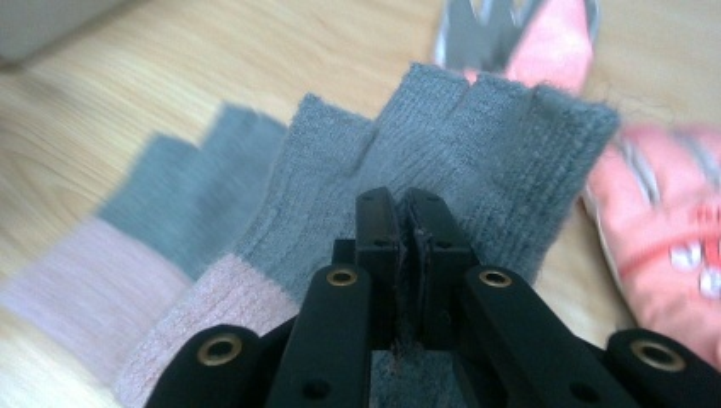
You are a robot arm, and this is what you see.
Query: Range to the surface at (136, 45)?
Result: 28.8 cm
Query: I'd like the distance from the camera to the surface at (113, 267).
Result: 19.0 cm
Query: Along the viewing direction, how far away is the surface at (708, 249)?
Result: 15.7 cm
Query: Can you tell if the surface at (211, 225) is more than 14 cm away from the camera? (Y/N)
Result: Y
